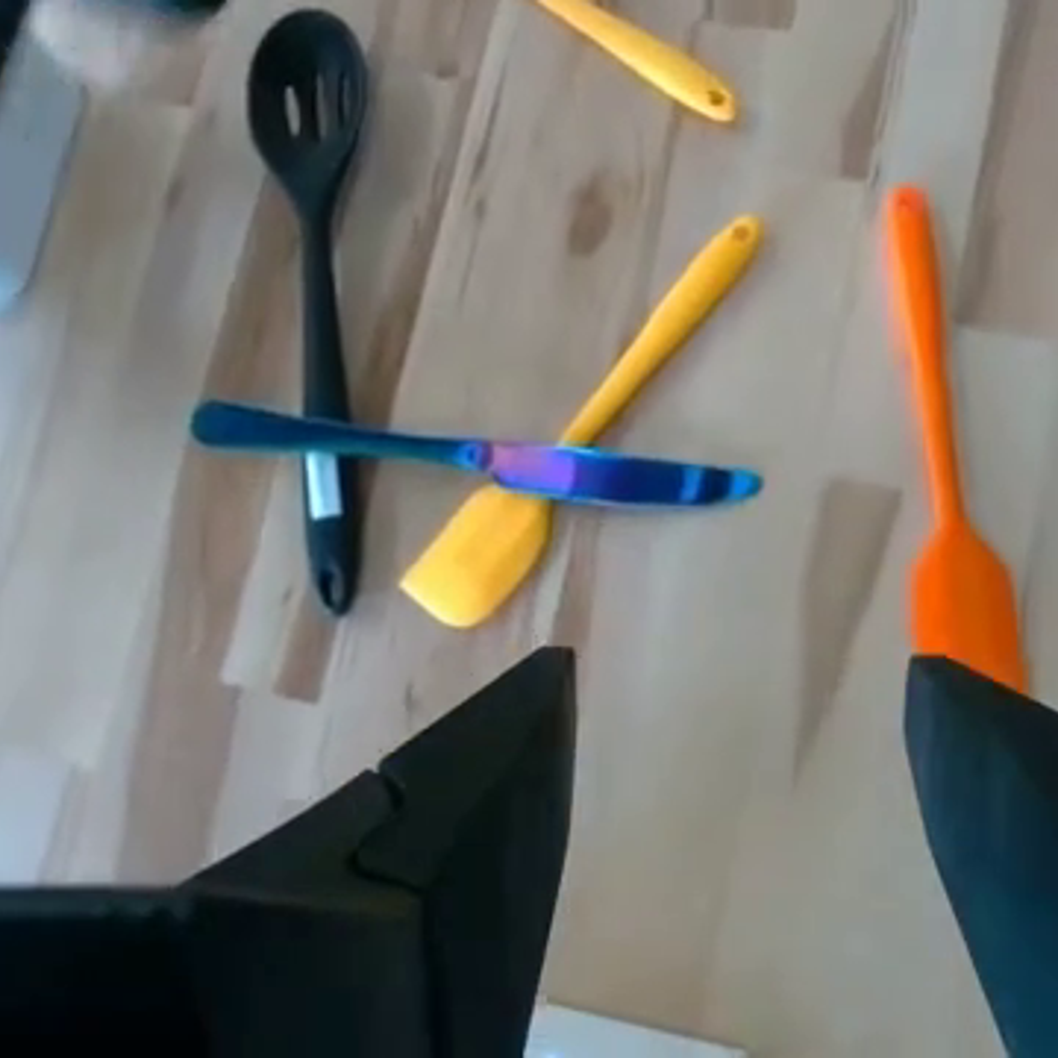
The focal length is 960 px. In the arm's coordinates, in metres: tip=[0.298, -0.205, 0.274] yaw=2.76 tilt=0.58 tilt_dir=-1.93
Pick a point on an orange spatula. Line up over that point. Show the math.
Orange spatula: at (965, 615)
Going straight down, the gripper lands at: (688, 740)
Gap right in the image ≈ 0.105 m
Gap up in the image ≈ 0.045 m
Image right, in the arm's axes = (cos(yaw), sin(yaw)) = (cos(2.76), sin(2.76)) = (-0.928, 0.372)
Image up, in the arm's axes = (-sin(yaw), cos(yaw)) = (-0.372, -0.928)
Move = gap right · image right + gap up · image up = 0.105 · (-0.928, 0.372) + 0.045 · (-0.372, -0.928) = (-0.114, -0.003) m
Goal = tip + move = (0.298, -0.205) + (-0.114, -0.003) = (0.184, -0.208) m
Length of the move = √((-0.114)² + (-0.003)²) = 0.114 m
Lined up to begin with (within 0.02 m)? 0.114 ≥ 0.02, so no
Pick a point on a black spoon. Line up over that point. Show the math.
Black spoon: at (304, 69)
Going straight down, the gripper lands at: (688, 740)
Gap right in the image ≈ -0.166 m
Gap up in the image ≈ 0.292 m
Image right, in the arm's axes = (cos(yaw), sin(yaw)) = (cos(2.76), sin(2.76)) = (-0.928, 0.372)
Image up, in the arm's axes = (-sin(yaw), cos(yaw)) = (-0.372, -0.928)
Move = gap right · image right + gap up · image up = -0.166 · (-0.928, 0.372) + 0.292 · (-0.372, -0.928) = (0.045, -0.333) m
Goal = tip + move = (0.298, -0.205) + (0.045, -0.333) = (0.343, -0.538) m
Length of the move = √(0.045² + (-0.333)²) = 0.336 m
Lined up to begin with (within 0.02 m)? 0.336 ≥ 0.02, so no
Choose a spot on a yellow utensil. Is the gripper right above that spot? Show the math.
Yellow utensil: at (480, 556)
Going straight down, the gripper lands at: (688, 740)
Gap right in the image ≈ -0.083 m
Gap up in the image ≈ 0.072 m
Image right, in the arm's axes = (cos(yaw), sin(yaw)) = (cos(2.76), sin(2.76)) = (-0.928, 0.372)
Image up, in the arm's axes = (-sin(yaw), cos(yaw)) = (-0.372, -0.928)
Move = gap right · image right + gap up · image up = -0.083 · (-0.928, 0.372) + 0.072 · (-0.372, -0.928) = (0.050, -0.098) m
Goal = tip + move = (0.298, -0.205) + (0.050, -0.098) = (0.348, -0.303) m
Length of the move = √(0.050² + (-0.098)²) = 0.110 m
Lined up (within 0.02 m)? 0.110 ≥ 0.02, so no
